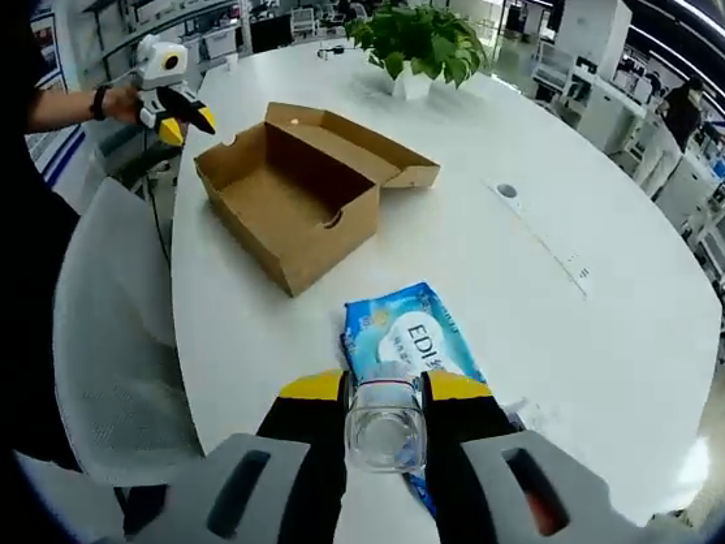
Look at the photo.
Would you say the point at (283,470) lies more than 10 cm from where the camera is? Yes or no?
No.

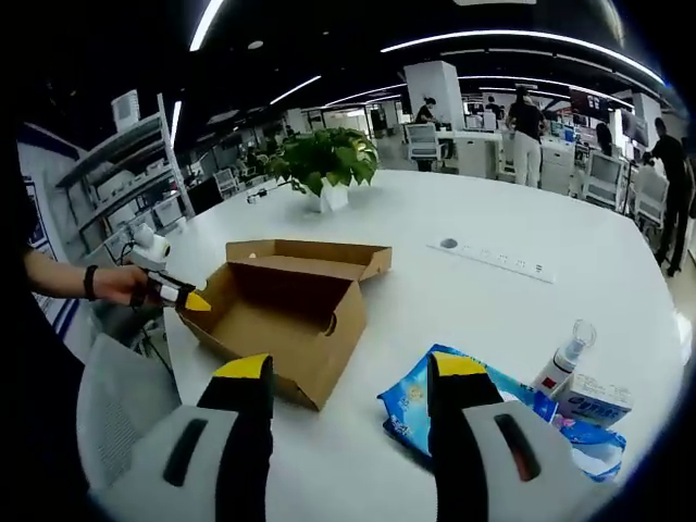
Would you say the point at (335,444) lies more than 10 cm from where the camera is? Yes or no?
Yes.

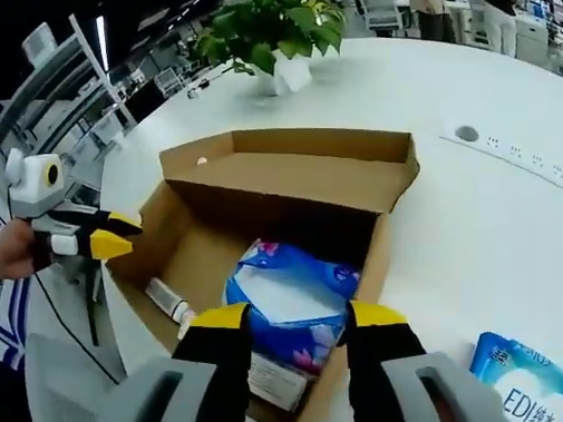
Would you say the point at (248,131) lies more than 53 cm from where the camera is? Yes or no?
No.

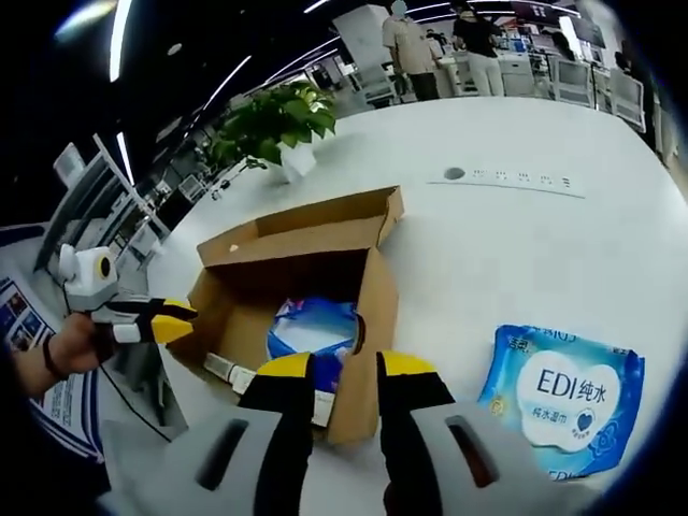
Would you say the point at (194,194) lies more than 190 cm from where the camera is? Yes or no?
Yes.

